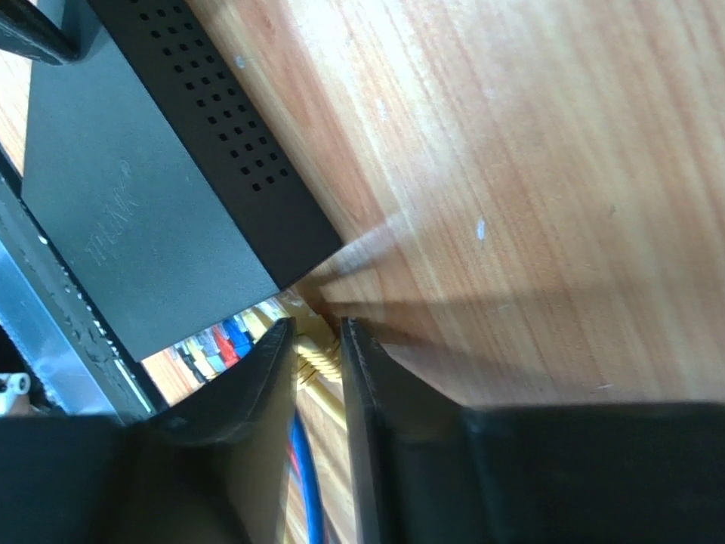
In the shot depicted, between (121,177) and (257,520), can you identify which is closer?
(257,520)

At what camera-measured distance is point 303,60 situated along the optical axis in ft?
0.362

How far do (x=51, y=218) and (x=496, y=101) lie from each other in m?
0.204

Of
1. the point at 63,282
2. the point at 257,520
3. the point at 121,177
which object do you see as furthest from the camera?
the point at 63,282

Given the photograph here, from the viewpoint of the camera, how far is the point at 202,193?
0.120 m

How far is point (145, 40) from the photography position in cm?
11.4

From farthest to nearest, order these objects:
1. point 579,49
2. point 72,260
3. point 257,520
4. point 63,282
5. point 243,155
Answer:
point 63,282 → point 72,260 → point 243,155 → point 257,520 → point 579,49

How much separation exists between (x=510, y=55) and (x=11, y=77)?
0.818 ft

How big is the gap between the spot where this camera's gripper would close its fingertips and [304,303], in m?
0.013

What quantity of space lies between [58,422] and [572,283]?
9.1 centimetres

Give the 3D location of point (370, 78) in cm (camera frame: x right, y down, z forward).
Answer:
(0.2, -4.1, 10.2)

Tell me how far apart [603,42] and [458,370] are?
0.273 feet

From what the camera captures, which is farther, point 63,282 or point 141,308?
point 63,282

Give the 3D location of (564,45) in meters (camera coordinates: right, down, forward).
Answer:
(0.031, -0.035, 0.078)

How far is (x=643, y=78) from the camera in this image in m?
0.074

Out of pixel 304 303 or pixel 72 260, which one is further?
pixel 72 260

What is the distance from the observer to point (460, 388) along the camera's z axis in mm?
135

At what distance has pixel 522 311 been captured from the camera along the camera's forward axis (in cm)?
10.9

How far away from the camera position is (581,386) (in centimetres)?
10.9

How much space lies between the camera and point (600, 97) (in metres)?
0.079

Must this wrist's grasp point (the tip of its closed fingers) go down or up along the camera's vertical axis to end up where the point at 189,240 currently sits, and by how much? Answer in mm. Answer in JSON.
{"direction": "up", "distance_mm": 26}

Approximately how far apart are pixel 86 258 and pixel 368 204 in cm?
14.9

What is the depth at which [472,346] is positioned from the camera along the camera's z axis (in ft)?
0.406

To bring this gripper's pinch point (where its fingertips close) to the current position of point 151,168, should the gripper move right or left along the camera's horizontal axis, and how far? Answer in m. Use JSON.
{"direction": "left", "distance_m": 0.046}

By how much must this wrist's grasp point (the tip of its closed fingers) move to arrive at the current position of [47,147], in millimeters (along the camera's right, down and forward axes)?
(-103, -62, 20)

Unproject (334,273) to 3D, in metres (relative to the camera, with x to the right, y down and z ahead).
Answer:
(-0.008, 0.000, 0.143)

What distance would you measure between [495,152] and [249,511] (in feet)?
0.266
